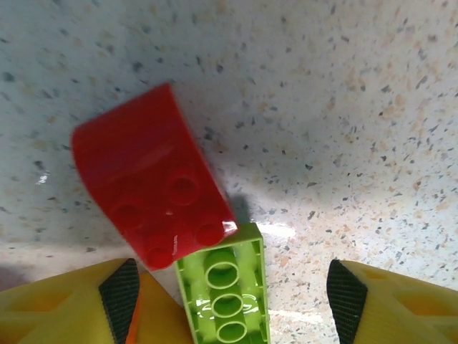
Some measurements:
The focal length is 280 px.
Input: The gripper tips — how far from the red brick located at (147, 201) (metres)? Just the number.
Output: 0.039
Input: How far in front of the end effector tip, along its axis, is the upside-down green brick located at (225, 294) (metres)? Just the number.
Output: 0.005
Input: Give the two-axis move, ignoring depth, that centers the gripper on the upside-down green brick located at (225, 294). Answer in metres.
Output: left 0.003, down 0.017
